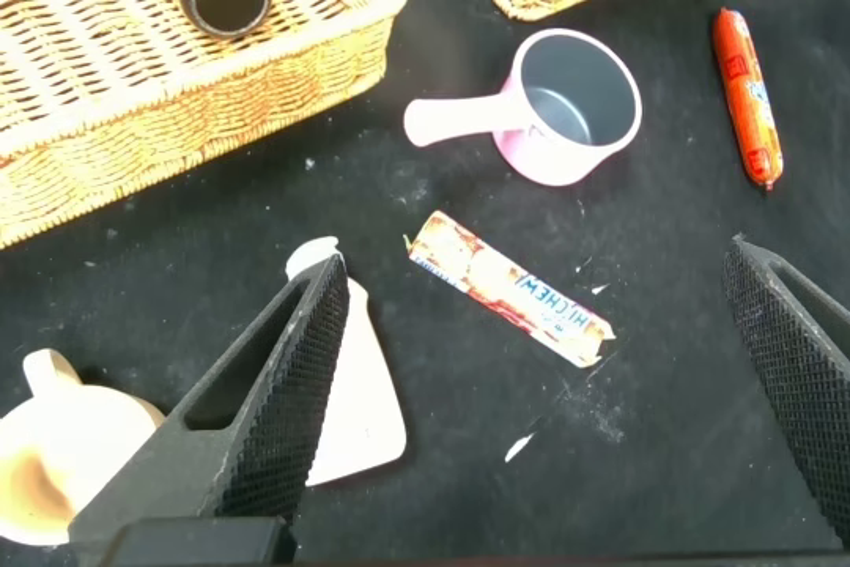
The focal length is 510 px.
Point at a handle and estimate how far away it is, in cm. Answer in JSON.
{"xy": [438, 120], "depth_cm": 25.8}
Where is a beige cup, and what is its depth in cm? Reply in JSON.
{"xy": [74, 432], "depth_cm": 20.1}
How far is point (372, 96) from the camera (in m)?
0.321
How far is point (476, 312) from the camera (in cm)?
30.0
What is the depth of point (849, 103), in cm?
50.8
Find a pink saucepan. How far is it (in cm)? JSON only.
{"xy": [589, 111], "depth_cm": 35.9}
